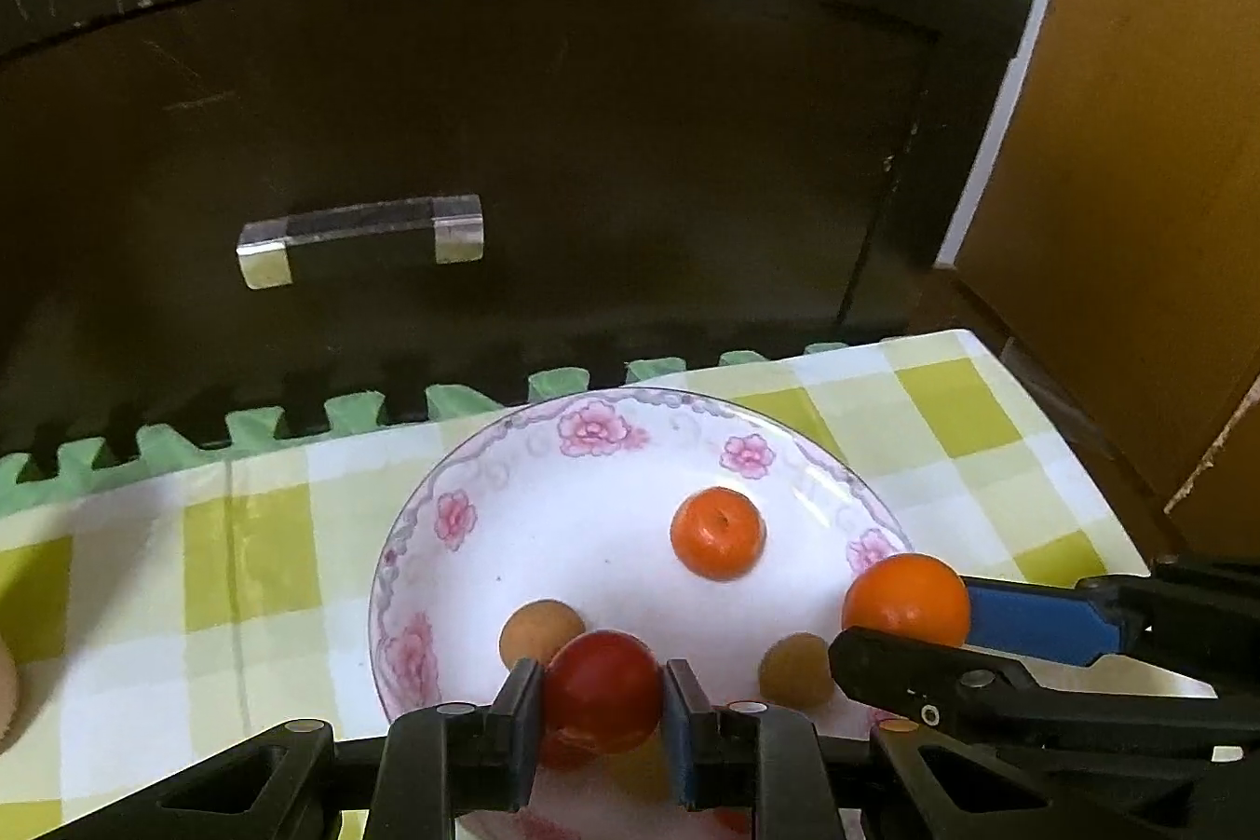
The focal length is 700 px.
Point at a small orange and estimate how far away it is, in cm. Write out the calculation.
Position in the image: (716, 533)
Edges: (676, 512), (760, 554)
Span in pixels = √((760 - 676)² + (554 - 512)²) = 94 px
Real span ≈ 3.3 cm
Depth = focal length · real span / span in pixels = 700 · 3.3 / 94 = 24.6 cm
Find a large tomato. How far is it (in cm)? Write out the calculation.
Position in the image: (602, 688)
Edges: (601, 630), (601, 753)
Span in pixels = 753 - 630 = 123 px
Real span ≈ 2.7 cm
Depth = focal length · real span / span in pixels = 700 · 2.7 / 123 = 15.4 cm
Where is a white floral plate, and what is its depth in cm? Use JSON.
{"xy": [562, 499], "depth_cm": 25.9}
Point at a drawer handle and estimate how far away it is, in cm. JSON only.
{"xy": [359, 238], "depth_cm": 22.2}
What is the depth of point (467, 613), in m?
0.228
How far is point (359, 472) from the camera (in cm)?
26.9
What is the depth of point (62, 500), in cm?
24.0
